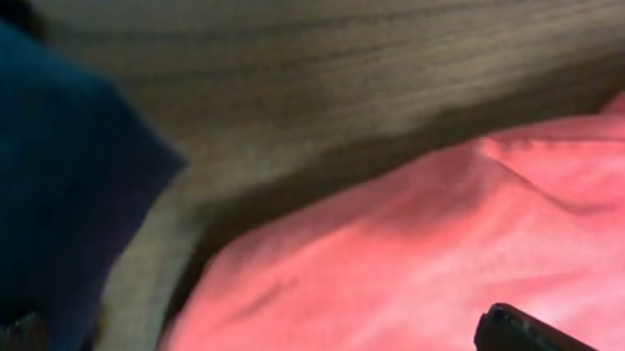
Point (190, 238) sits 17 centimetres from the camera.
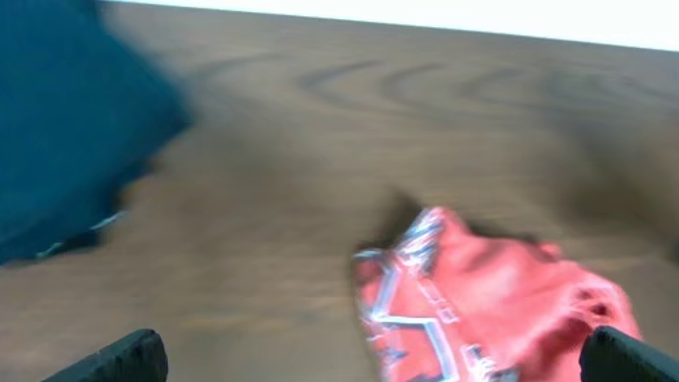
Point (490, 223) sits 47 centimetres from the camera.
